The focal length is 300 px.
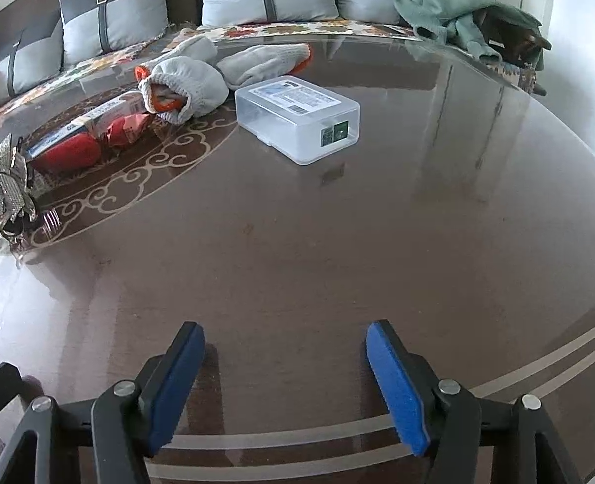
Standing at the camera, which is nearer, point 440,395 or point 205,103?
point 440,395

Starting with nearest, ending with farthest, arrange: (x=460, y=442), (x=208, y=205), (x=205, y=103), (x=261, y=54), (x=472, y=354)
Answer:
(x=460, y=442), (x=472, y=354), (x=208, y=205), (x=205, y=103), (x=261, y=54)

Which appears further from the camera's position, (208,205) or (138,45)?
(138,45)

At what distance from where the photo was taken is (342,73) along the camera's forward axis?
333 mm

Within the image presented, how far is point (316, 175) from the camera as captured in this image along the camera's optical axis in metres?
0.20

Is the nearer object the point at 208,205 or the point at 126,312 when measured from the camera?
the point at 126,312

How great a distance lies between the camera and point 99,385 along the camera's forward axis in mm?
105

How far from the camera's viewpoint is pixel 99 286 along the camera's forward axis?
14.0cm

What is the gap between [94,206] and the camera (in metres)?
0.18

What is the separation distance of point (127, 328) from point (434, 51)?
652 mm

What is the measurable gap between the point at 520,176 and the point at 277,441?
260 mm

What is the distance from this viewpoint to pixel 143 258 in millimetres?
152

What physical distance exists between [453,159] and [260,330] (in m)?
0.19

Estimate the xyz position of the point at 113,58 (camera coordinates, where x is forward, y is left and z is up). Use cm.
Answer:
(83.3, 67.9, 69.8)

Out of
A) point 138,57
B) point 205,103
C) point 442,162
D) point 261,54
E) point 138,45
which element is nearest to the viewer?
point 442,162

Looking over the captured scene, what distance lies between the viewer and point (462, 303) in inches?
5.20

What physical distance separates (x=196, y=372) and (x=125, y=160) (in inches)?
7.71

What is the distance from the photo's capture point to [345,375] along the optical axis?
113 mm

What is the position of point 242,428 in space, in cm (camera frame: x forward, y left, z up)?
(9.9, 2.0, -7.1)

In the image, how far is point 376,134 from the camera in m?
0.23

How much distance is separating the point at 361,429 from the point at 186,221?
0.14 metres

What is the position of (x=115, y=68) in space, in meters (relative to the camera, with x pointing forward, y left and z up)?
(0.463, 0.364, 0.358)

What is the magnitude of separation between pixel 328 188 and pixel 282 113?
0.06 metres
